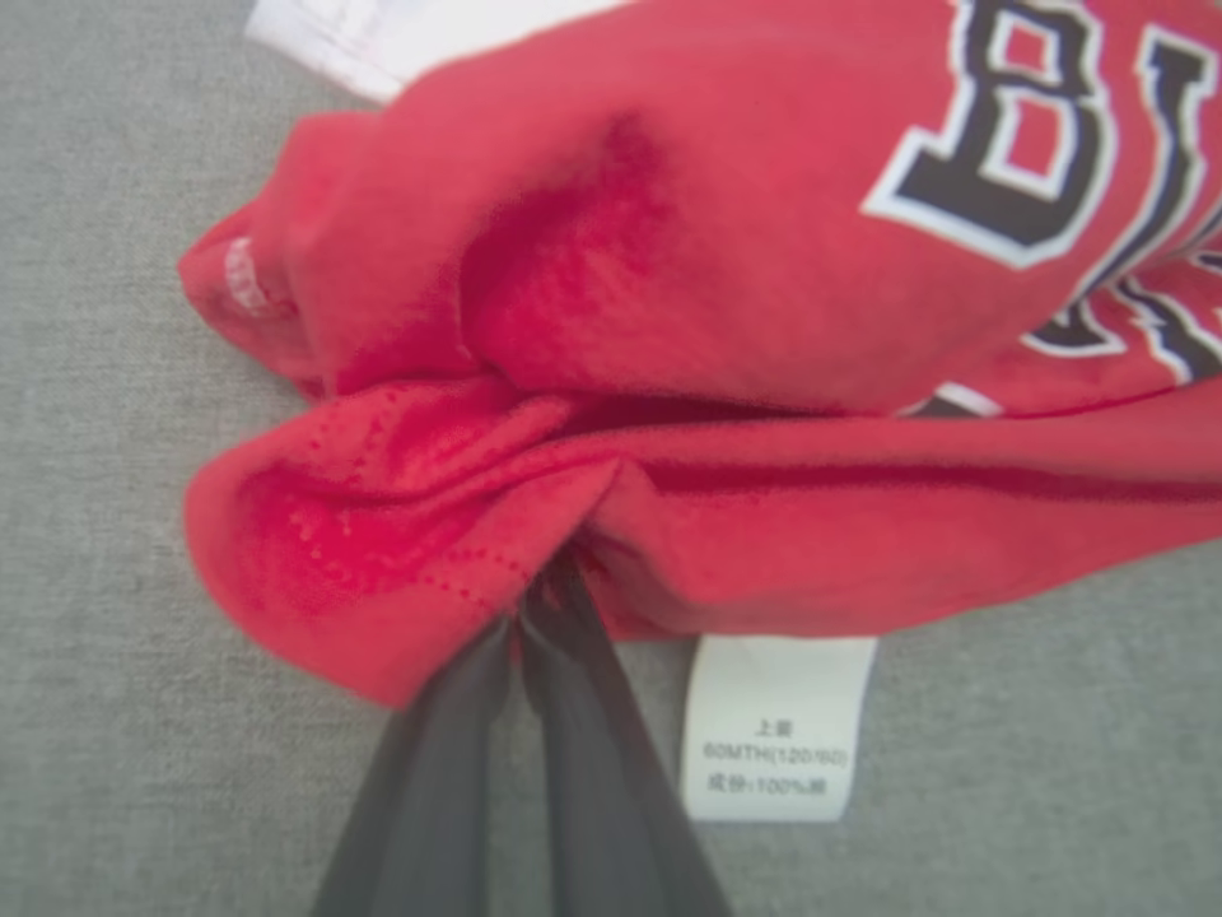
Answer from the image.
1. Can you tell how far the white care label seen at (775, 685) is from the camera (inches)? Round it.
4
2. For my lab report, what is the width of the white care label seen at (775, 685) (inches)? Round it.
1
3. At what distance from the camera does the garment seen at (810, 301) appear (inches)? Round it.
3
